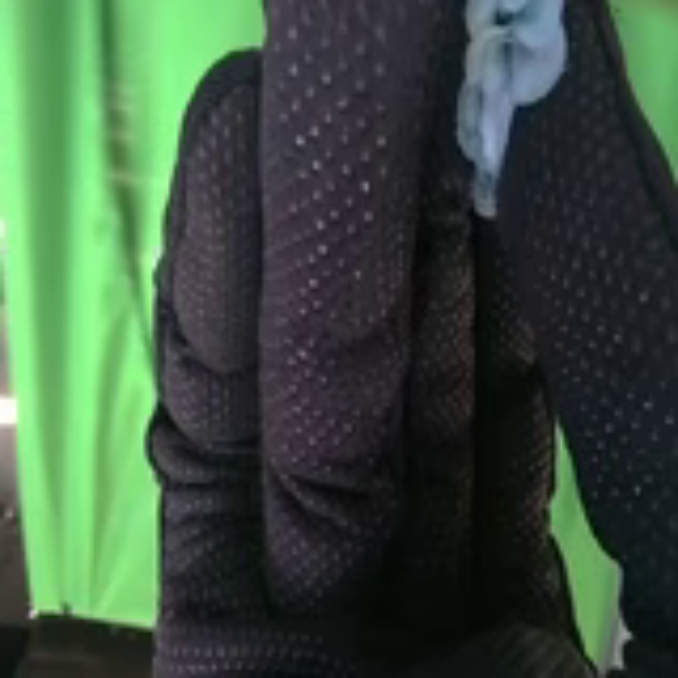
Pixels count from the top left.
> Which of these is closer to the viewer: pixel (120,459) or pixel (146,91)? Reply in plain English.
The closer one is pixel (146,91).
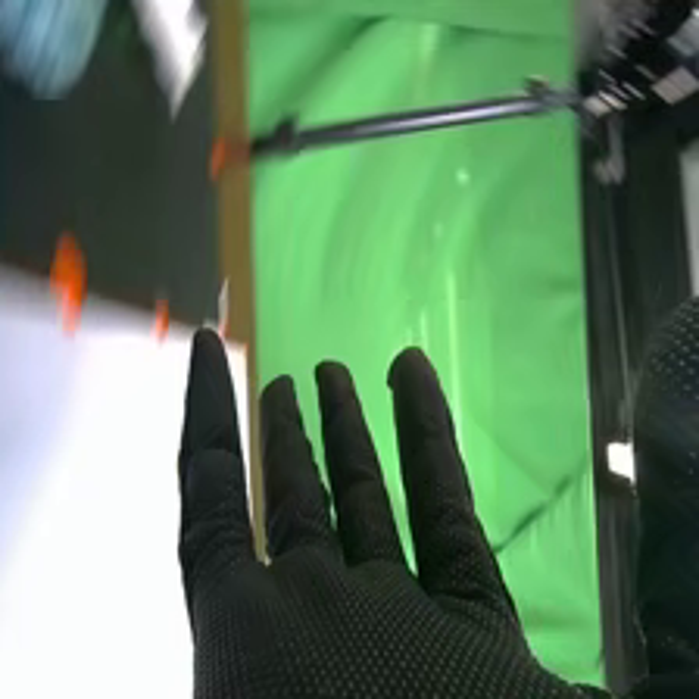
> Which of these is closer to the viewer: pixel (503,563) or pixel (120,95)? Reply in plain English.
The closer one is pixel (120,95).
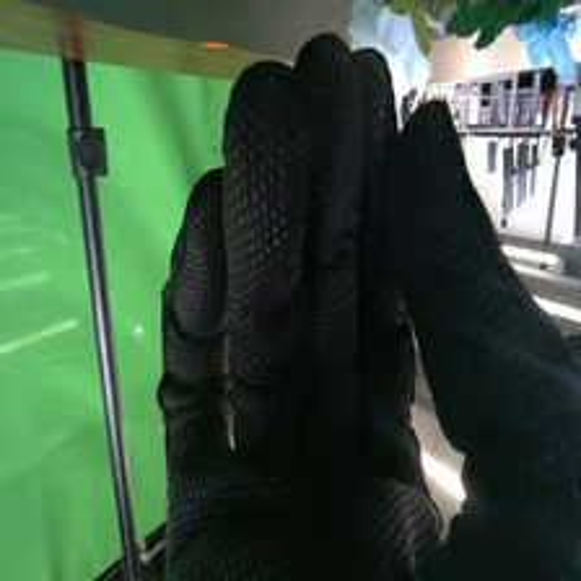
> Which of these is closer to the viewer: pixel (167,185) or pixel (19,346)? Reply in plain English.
The closer one is pixel (19,346).
